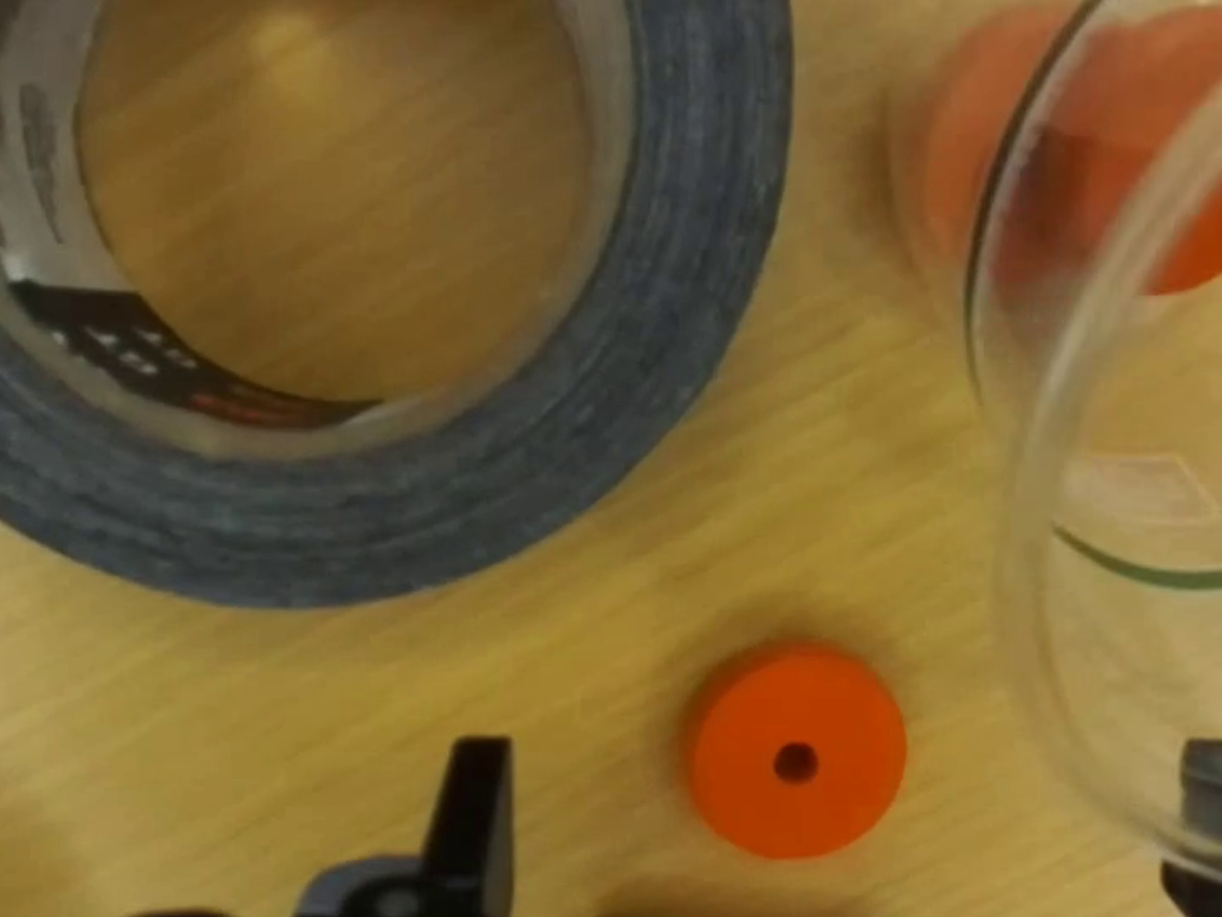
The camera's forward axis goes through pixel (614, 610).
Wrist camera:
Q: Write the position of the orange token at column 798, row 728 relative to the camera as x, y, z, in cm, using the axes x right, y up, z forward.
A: (3.0, -1.9, 20.2)
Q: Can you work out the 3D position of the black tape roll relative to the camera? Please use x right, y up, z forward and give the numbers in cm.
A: (-4.5, 1.4, 15.1)
